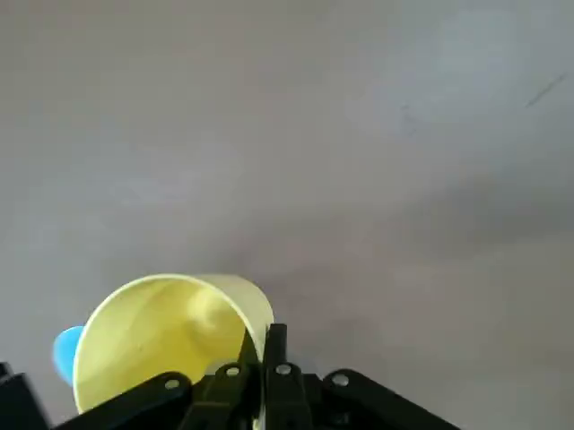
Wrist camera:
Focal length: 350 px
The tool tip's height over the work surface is 25.0 cm.
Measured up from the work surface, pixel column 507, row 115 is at 0.0 cm.
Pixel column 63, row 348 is 2.4 cm above the work surface.
